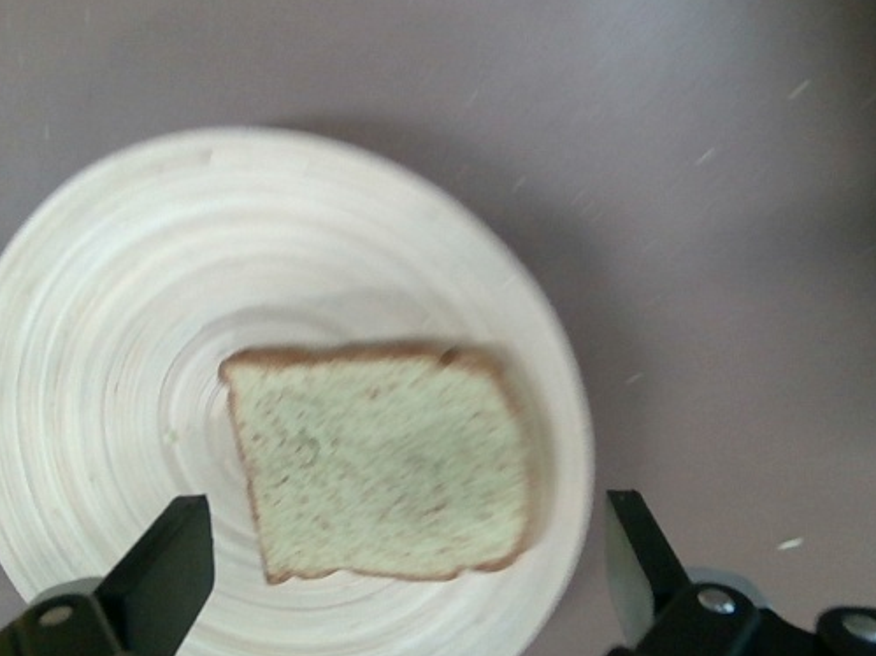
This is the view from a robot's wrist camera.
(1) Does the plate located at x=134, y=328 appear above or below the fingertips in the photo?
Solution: Above.
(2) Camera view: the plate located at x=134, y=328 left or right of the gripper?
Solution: left
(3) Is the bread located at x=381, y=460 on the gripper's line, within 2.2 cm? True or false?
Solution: False.
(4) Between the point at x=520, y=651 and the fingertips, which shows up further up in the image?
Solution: The fingertips.
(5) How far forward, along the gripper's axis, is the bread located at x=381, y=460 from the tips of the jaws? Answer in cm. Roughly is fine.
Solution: 14
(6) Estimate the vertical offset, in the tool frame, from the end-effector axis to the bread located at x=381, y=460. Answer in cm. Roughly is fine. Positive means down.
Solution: 5
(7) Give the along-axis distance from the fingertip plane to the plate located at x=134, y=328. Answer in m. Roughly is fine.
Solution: 0.17
